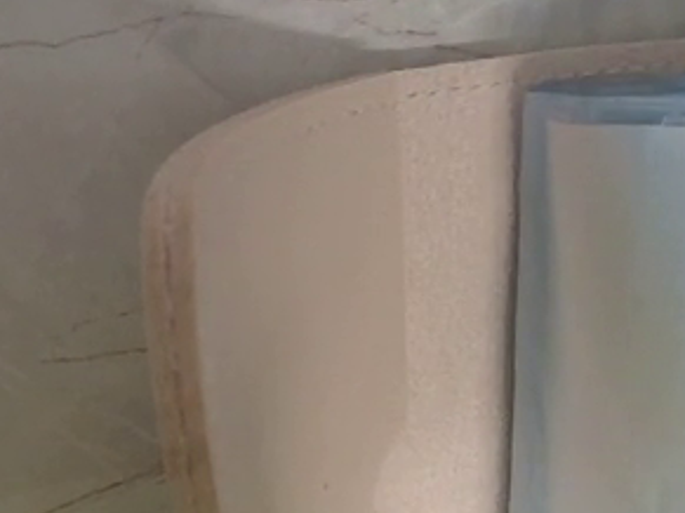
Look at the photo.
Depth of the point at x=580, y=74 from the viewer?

4.7 inches

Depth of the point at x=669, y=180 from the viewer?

5.1 inches

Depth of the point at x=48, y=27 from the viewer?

3.4 inches

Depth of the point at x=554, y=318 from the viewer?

5.1 inches

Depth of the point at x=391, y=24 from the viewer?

4.2 inches

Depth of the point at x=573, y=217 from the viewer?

5.0 inches

